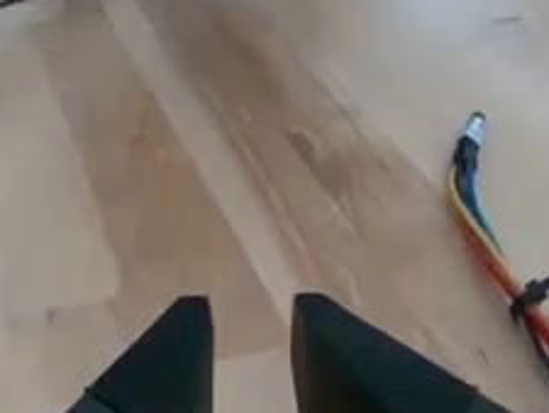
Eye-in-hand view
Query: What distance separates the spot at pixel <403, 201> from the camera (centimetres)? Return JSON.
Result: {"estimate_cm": 32.0}
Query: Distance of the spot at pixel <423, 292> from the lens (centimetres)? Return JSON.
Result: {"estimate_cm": 28.3}
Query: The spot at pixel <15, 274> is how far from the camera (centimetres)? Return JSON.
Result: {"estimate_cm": 26.3}
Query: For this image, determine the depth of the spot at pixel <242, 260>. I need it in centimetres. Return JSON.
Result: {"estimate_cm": 28.3}
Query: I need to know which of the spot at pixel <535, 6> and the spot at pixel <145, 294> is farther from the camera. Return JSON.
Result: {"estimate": "spot at pixel <535, 6>"}
